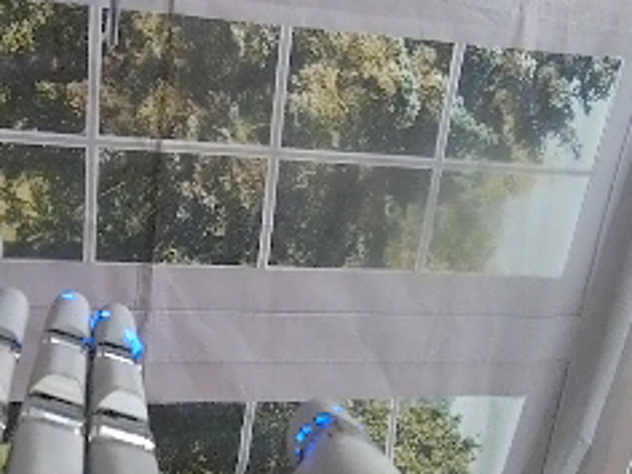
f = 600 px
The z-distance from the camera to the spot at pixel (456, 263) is seventy-eight centimetres.
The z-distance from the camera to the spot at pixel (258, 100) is sixty-six centimetres.
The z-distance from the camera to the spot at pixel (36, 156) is fifty-six centimetres.
